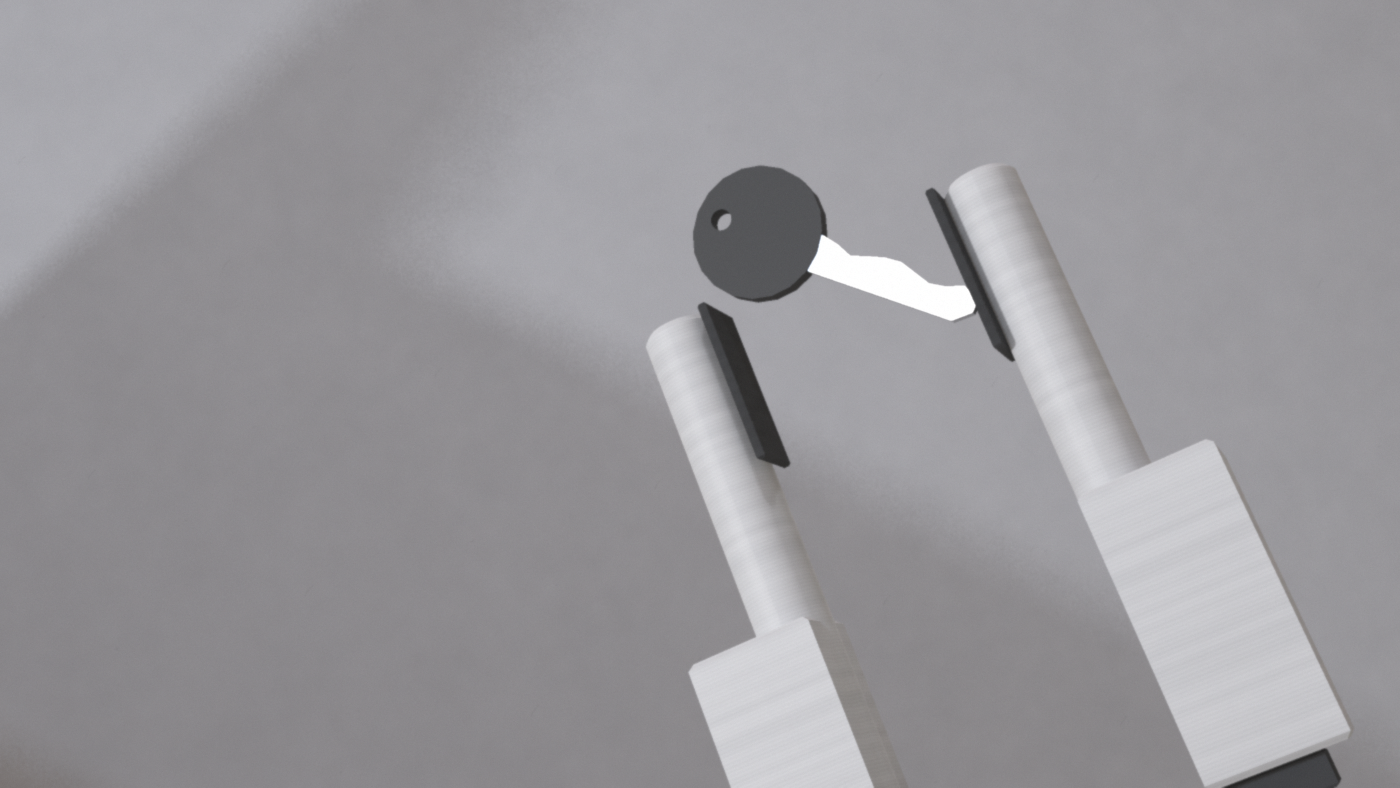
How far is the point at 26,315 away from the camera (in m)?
1.386

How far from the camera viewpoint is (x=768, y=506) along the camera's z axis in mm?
319

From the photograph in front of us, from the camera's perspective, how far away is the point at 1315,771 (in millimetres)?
279

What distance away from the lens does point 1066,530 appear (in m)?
1.339

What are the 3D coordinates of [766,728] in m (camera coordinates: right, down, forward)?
(0.011, 0.057, 0.308)

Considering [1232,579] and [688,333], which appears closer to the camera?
[1232,579]

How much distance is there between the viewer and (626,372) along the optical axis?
1.374 metres

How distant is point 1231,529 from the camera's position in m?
0.285

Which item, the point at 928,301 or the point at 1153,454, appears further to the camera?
the point at 1153,454

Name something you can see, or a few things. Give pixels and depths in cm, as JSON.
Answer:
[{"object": "key", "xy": [797, 248], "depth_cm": 32.8}]

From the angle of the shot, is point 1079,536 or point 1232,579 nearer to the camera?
point 1232,579

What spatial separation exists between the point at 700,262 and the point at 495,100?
1.137m

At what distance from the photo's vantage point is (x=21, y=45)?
57.23 inches

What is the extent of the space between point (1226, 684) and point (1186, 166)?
47.34 inches

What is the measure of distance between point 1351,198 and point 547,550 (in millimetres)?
681

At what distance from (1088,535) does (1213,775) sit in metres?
1.078

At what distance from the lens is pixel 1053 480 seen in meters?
1.350

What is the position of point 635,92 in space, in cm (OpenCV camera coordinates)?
(-5.1, -24.0, 144.3)
